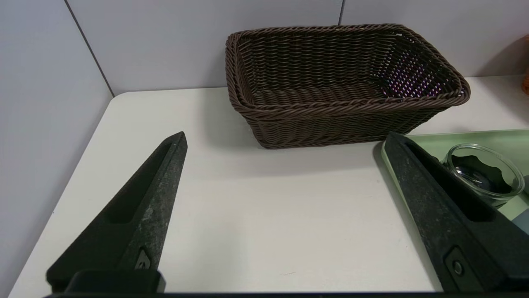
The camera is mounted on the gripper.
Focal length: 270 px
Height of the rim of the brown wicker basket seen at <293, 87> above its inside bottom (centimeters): 9.4
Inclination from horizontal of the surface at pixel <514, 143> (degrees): 0
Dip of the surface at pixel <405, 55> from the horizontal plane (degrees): 79
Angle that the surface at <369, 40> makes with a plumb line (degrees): 1
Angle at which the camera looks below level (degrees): 48
